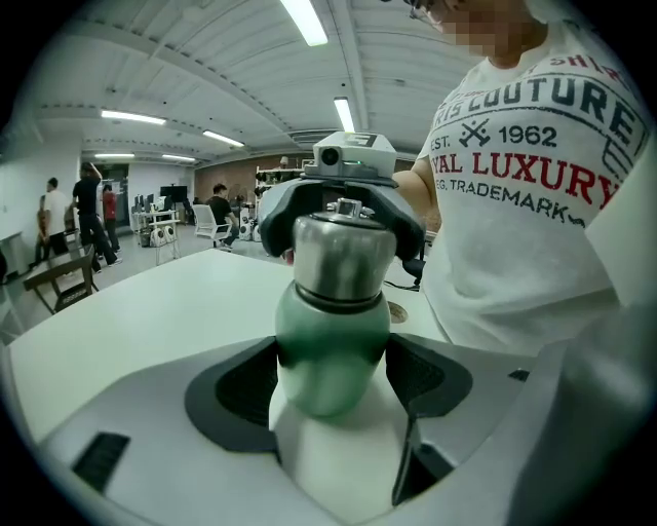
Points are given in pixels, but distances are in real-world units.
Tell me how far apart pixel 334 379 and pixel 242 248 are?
337.0 cm

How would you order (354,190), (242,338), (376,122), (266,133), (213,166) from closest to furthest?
(354,190) → (242,338) → (376,122) → (266,133) → (213,166)

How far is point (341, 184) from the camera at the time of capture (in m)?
0.140

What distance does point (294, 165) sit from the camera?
3.820 m

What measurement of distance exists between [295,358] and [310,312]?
38 mm

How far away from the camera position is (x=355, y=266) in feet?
0.236

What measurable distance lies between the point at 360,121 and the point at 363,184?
11.697ft

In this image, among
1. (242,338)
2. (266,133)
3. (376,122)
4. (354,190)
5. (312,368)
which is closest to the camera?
(312,368)

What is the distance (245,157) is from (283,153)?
1387 mm

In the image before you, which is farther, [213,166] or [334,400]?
[213,166]

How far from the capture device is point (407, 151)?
3.377m

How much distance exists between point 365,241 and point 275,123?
415.4 cm

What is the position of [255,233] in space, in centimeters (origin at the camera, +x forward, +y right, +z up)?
(344.7, -176.3, 66.1)

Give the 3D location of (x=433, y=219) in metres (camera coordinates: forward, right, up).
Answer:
(3.662, 2.820, 1.143)

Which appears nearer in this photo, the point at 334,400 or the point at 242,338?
the point at 334,400

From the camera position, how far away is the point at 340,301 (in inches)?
3.12

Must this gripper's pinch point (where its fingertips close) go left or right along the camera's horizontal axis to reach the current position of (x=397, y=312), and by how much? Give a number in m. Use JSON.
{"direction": "right", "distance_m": 0.099}

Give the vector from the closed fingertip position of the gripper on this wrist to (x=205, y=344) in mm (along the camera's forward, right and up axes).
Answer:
(30, -152, -44)

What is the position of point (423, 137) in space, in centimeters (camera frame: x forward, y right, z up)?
(258.3, 209.3, 277.4)

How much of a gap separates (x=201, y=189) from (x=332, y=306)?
721.0 centimetres

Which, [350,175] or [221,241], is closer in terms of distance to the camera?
[350,175]

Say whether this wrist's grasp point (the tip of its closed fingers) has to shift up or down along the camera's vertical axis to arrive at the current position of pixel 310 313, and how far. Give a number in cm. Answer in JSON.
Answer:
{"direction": "up", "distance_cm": 2.5}

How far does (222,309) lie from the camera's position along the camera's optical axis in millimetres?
201

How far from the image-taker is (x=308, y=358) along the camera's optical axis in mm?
85

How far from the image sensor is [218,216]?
2079 millimetres

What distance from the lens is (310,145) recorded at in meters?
3.620

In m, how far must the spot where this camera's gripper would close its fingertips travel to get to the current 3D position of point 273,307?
0.152
